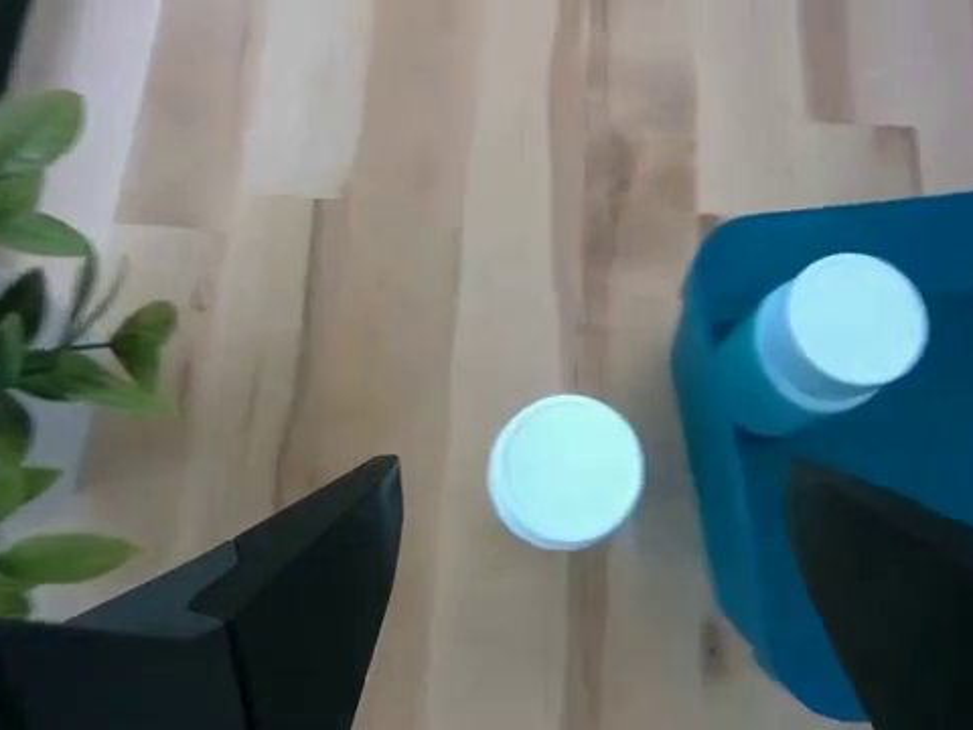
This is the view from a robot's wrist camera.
[request] Would shifting the cap seen at <564, 479> to the right, in the camera's view, reduce its clearance from the bottle seen at <830, 341>?
[reply] yes
[request] Would choosing the cap seen at <564, 479> be an error if the request was for whichever of the cap seen at <564, 479> and the bottle seen at <830, 341> is further right in the image?
[reply] yes
